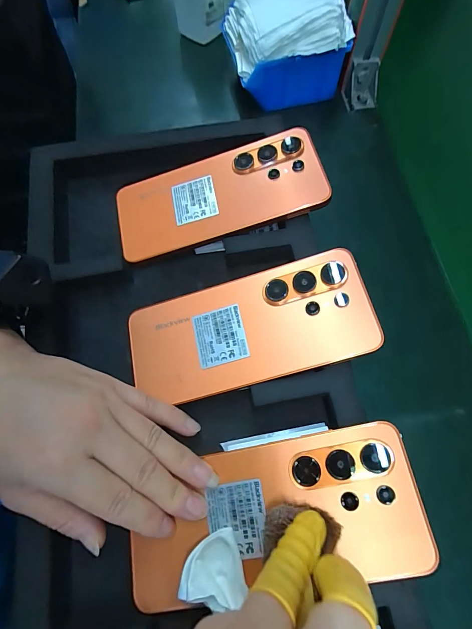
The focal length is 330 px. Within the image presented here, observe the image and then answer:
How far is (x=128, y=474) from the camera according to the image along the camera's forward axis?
0.176 meters

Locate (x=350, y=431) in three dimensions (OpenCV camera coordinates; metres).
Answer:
(0.069, 0.070, 0.190)

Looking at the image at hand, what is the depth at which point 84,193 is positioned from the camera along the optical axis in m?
0.301

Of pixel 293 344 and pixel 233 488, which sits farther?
pixel 293 344

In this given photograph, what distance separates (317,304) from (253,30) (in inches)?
13.32

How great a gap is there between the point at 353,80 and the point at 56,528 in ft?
1.781

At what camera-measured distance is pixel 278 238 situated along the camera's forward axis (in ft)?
0.836

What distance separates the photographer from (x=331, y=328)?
0.702ft

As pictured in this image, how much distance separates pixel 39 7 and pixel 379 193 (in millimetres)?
478

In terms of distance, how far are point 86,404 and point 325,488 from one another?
0.141 metres

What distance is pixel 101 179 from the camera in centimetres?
30.6

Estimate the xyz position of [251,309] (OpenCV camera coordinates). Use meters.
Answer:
(0.011, -0.003, 0.231)

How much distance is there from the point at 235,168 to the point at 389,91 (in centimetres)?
100.0

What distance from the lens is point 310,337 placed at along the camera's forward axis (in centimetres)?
21.6

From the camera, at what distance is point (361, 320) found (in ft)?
0.687

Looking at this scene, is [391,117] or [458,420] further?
[391,117]

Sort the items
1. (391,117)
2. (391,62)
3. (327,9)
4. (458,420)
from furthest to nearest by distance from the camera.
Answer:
(391,117)
(391,62)
(327,9)
(458,420)

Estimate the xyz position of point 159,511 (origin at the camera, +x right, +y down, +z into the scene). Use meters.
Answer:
(-0.042, 0.111, 0.182)

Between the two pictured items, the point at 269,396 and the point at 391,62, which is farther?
the point at 391,62

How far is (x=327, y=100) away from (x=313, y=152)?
0.236 meters

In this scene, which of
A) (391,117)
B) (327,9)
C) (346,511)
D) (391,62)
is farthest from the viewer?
(391,117)

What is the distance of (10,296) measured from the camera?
20.0 cm

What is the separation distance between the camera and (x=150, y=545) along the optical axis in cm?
19.7
